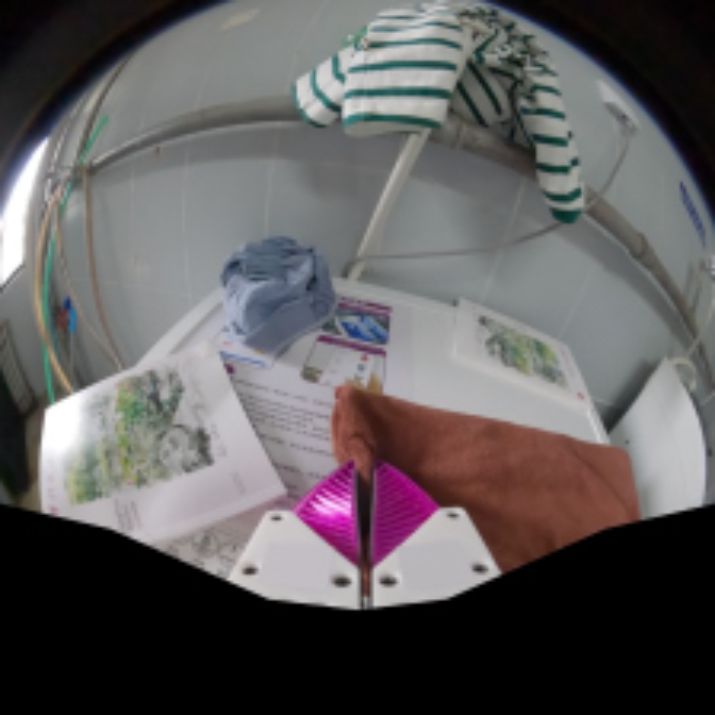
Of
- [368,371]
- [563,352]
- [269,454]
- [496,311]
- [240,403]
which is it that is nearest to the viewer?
[269,454]

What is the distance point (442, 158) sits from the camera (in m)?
0.32

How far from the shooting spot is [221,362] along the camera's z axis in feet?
0.79

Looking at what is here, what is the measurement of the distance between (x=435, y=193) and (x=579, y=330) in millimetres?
401

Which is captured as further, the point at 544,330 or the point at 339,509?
the point at 544,330

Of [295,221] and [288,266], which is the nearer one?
[288,266]

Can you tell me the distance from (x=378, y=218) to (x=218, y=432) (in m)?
0.31

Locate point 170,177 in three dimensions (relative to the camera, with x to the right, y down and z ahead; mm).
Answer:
(-388, -372, 379)

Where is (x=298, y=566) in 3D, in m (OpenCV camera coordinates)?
(-0.018, 0.064, 0.065)

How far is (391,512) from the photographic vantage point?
99 mm

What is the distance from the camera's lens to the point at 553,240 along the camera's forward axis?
357mm

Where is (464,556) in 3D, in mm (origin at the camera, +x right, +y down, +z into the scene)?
(33, 63, 65)

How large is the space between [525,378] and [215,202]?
0.59m

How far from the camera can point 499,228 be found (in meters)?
0.37

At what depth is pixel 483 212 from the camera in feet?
1.19

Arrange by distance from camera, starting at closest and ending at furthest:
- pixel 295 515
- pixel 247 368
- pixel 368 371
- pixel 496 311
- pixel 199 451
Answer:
pixel 295 515 < pixel 199 451 < pixel 247 368 < pixel 368 371 < pixel 496 311

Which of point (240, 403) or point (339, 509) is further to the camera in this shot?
point (240, 403)

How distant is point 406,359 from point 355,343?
61 millimetres

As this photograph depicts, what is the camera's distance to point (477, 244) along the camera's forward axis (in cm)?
39.8

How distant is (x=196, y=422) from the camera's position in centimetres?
18.6

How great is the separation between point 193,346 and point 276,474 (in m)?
0.18

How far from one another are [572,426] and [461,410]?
6.91 inches

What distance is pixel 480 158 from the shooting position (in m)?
0.31
